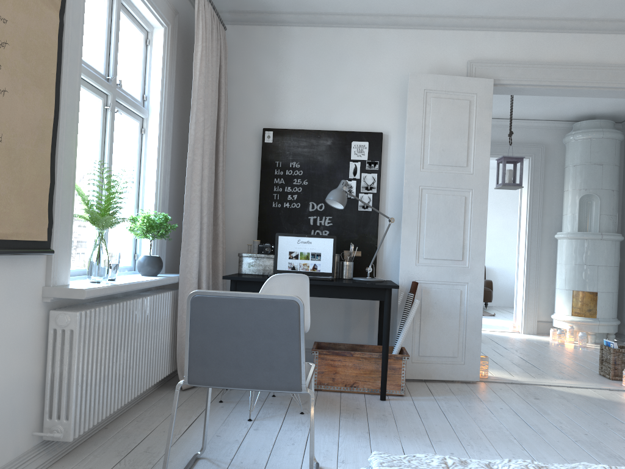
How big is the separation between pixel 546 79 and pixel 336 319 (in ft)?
8.11

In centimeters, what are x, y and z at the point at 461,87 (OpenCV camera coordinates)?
(114, -120, 415)

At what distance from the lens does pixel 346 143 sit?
425 centimetres

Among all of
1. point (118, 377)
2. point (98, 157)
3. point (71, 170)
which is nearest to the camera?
point (71, 170)

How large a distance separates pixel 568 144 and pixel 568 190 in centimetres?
59

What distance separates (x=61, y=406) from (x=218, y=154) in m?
2.27

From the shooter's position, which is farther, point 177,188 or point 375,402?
point 177,188

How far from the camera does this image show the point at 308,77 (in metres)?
4.34

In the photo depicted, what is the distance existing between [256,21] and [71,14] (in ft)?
7.35

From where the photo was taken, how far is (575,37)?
421 centimetres

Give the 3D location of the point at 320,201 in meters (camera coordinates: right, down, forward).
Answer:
(0.06, -0.34, 4.26)

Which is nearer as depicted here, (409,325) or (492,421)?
(492,421)

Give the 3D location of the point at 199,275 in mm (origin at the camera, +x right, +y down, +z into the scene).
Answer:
(-760, 207, 3654)

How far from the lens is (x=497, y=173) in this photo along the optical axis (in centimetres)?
573

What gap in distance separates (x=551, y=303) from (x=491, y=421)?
176 inches

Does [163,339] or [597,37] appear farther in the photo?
[597,37]

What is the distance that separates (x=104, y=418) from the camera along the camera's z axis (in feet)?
8.42

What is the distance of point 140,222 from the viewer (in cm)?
331

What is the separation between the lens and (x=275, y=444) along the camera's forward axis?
264 cm

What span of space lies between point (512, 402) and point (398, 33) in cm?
289

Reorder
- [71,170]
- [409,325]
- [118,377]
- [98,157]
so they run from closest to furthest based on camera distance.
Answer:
[71,170] < [118,377] < [98,157] < [409,325]

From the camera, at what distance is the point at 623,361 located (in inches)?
179

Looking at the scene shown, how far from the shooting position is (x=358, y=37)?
432cm
